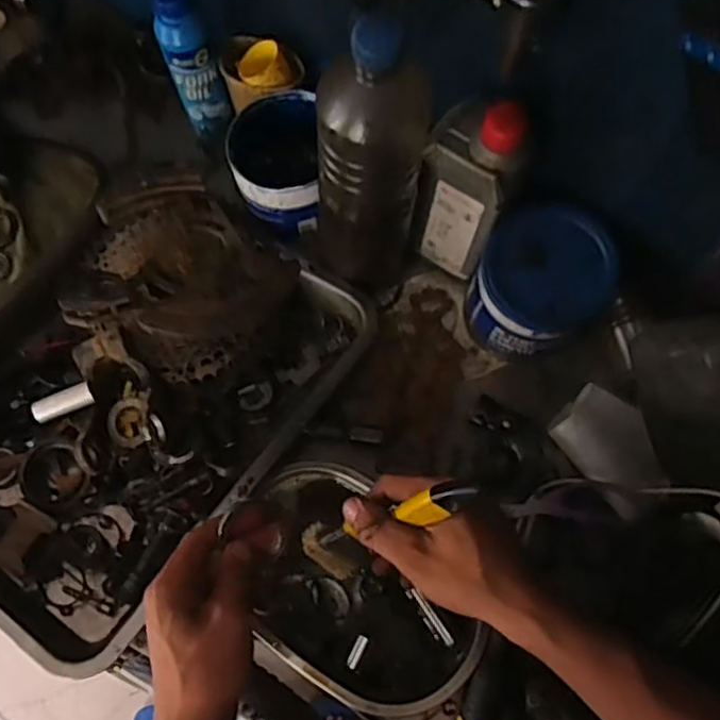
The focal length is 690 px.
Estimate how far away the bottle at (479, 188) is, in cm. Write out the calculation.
Opposite edges: (507, 98), (425, 262)
Actual size ≈ 14.9 cm
Size in the image = √((507 − 425)² + (262 − 98)²) = 183 px
Distance from the camera = focal length × actual size ÷ size in the image = 690 × 14.9 ÷ 183 = 56.2 cm
